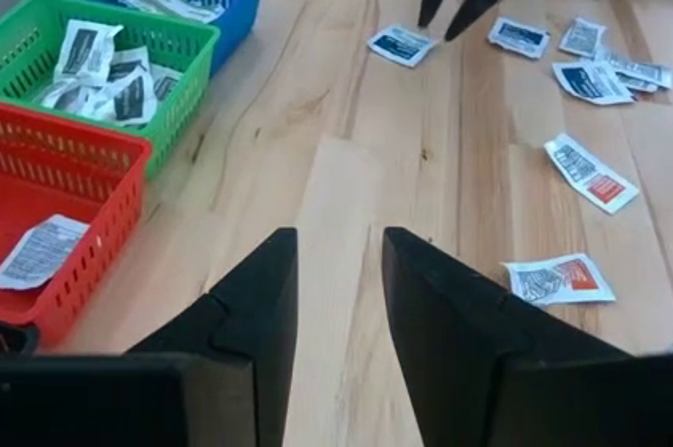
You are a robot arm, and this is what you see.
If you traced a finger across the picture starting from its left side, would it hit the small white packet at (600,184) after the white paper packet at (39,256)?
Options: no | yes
yes
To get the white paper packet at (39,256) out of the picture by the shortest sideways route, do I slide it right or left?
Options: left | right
left
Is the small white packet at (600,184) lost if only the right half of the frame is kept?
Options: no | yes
no
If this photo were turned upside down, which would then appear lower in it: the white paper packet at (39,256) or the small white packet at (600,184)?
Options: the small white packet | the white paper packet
the small white packet
